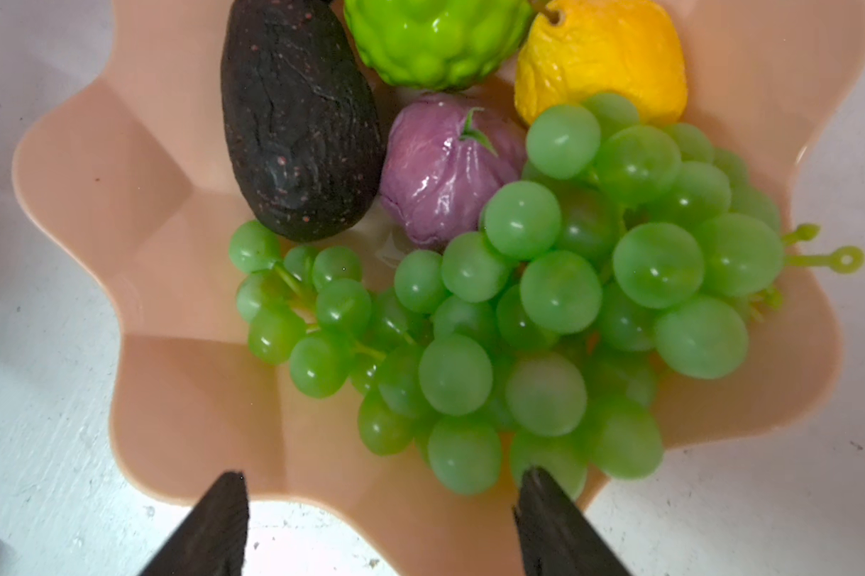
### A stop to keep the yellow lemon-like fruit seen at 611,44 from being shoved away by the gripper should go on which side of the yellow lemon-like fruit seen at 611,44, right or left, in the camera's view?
right

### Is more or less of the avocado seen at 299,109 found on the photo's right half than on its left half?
less

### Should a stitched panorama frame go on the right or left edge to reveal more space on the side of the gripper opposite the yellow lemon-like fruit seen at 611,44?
left

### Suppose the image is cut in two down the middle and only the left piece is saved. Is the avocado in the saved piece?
yes

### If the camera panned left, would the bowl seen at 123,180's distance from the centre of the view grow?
no

